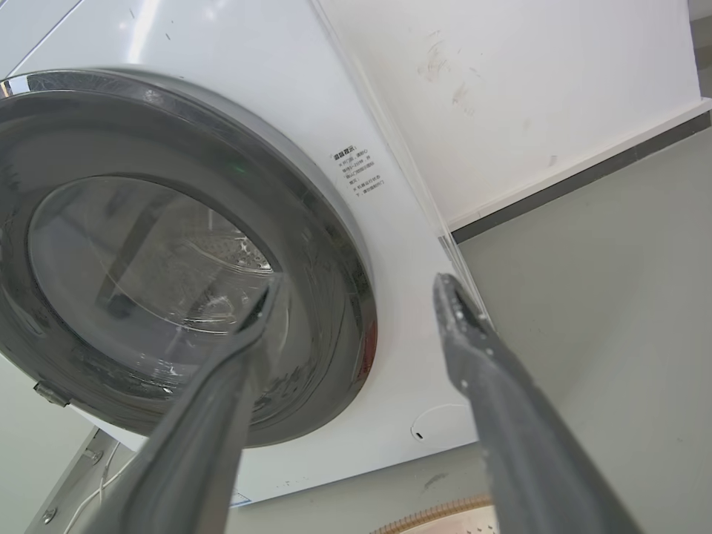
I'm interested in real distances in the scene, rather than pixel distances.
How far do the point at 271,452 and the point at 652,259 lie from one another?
76.8 cm

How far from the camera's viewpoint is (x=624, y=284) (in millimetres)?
672

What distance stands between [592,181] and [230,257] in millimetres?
923

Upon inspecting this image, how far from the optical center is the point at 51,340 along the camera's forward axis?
1.506 ft

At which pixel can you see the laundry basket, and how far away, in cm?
(438,516), 41.0 cm

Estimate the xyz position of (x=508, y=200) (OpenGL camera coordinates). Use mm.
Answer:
(403, 177, -974)

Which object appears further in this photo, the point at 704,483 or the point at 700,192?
the point at 700,192

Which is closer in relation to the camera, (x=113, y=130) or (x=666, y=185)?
(x=113, y=130)

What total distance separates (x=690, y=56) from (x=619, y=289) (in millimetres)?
543

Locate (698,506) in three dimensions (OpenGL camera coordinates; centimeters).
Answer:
(39.0, -27.3, -39.8)

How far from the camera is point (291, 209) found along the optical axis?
30.5cm

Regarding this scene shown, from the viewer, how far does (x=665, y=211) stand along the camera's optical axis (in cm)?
73.9

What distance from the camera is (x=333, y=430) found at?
22.51 inches

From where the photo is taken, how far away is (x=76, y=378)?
0.49m

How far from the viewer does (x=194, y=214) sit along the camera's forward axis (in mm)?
412

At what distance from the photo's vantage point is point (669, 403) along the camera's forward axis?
1.621 feet

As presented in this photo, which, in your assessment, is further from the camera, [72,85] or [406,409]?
[406,409]

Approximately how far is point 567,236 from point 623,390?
1.333 ft
